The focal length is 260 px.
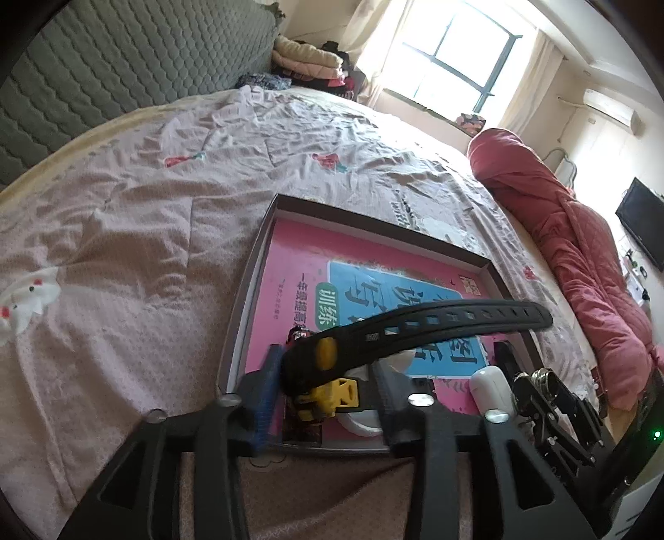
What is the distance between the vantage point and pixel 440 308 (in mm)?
88

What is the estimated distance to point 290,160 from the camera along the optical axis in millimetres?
385

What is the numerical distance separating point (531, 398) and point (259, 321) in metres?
0.236

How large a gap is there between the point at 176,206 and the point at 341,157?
0.353 meters

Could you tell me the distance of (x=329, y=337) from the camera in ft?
0.303

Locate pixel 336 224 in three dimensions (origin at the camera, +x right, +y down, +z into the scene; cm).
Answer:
(1.0, -6.7, 27.6)

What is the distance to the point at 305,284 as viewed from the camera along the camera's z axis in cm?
21.7

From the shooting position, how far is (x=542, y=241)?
2.228ft

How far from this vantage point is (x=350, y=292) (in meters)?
0.228

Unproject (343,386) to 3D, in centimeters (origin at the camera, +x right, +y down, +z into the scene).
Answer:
(0.8, 5.3, 12.7)

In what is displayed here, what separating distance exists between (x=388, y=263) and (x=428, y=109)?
289.8cm

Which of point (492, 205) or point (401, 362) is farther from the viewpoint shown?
point (492, 205)

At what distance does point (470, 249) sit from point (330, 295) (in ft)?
1.074

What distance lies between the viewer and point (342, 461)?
128 mm

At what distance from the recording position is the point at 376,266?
0.865 feet

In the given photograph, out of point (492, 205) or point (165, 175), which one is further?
point (492, 205)

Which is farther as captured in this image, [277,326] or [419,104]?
[419,104]
